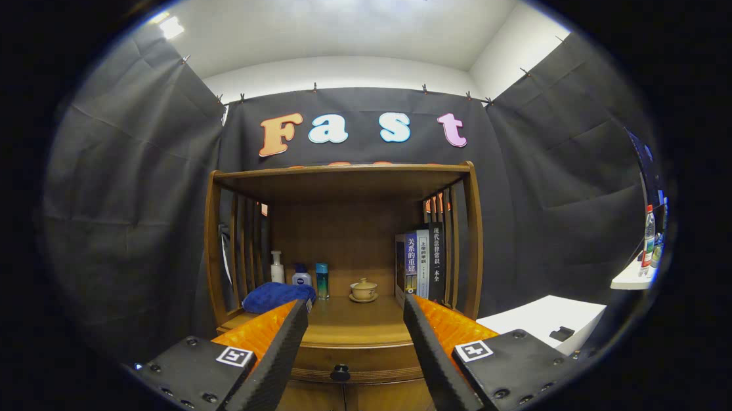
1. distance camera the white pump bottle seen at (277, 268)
26.3 inches
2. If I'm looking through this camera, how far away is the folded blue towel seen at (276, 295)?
19.8 inches
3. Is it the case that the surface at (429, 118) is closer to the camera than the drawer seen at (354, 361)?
No
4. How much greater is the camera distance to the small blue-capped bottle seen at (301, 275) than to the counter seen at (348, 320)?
6.8 inches
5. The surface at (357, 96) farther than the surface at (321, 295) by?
29.8 inches
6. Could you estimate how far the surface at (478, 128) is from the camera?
54.4 inches
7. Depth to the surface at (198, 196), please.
38.9 inches
